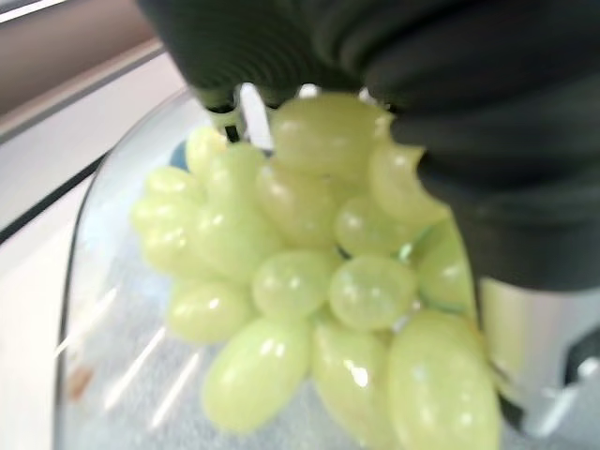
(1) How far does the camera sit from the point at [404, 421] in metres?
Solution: ~0.089 m
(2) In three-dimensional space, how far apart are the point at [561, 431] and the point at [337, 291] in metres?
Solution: ~0.154 m
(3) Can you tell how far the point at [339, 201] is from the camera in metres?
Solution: ~0.100 m
